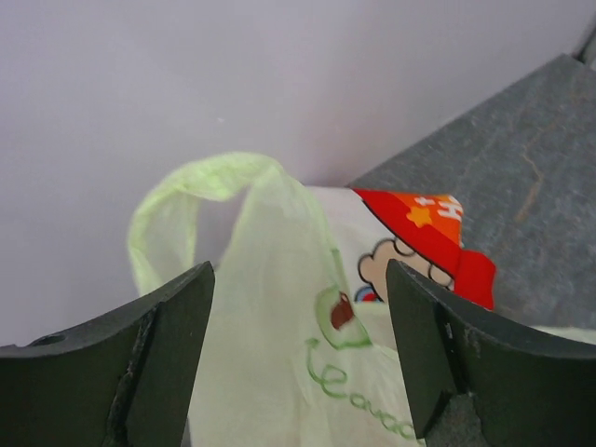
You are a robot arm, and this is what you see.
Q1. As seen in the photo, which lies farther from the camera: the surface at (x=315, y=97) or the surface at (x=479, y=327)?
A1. the surface at (x=315, y=97)

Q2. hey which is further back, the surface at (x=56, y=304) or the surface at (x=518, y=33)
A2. the surface at (x=518, y=33)

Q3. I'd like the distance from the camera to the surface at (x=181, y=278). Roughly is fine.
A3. approx. 12 centimeters

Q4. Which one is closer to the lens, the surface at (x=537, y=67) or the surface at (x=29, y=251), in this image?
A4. the surface at (x=29, y=251)

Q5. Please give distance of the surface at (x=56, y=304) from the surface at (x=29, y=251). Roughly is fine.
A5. approx. 9 centimeters

